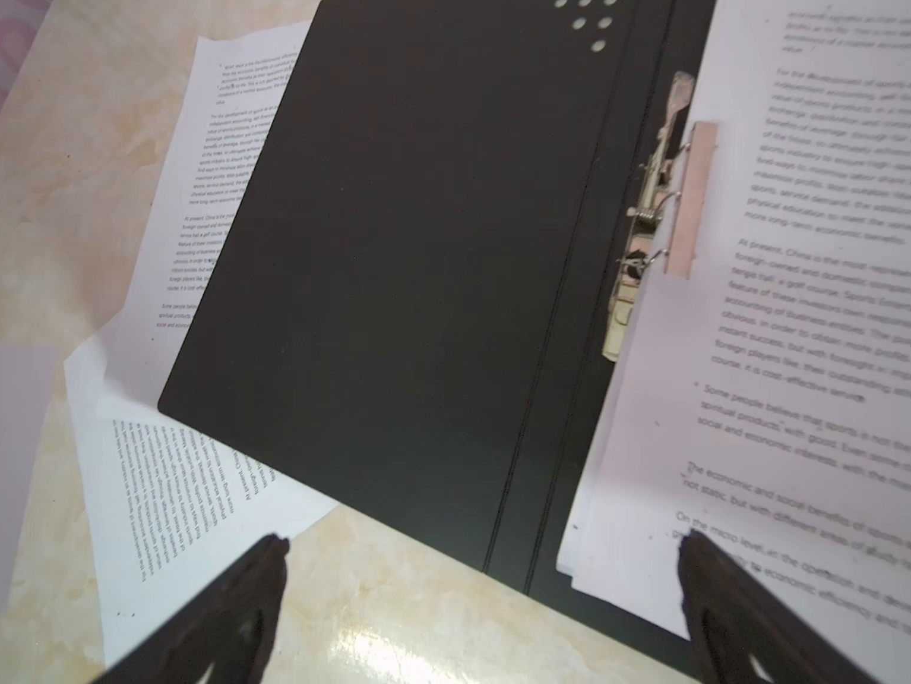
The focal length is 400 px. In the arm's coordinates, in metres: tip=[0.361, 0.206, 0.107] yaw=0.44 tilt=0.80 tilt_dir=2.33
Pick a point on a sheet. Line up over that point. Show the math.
Sheet: pixel (832, 418)
Going straight down, the gripper lands at: (538, 506)
Error right in the image ~ 0.118 m
Error up in the image ~ 0.034 m
Image right, in the arm's axes = (cos(yaw), sin(yaw)) = (cos(0.44), sin(0.44)) = (0.905, 0.426)
Image up, in the arm's axes = (-sin(yaw), cos(yaw)) = (-0.426, 0.905)
Move = error right * image right + error up * image up = 0.118 * (0.905, 0.426) + 0.034 * (-0.426, 0.905) = (0.092, 0.081) m
Goal = tip + move = (0.361, 0.206) + (0.092, 0.081) = (0.453, 0.287) m
Distance to move = sqrt(0.092**2 + 0.081**2) = 0.123 m
Lined up already (within 0.02 m)? 0.123 >= 0.02, so no
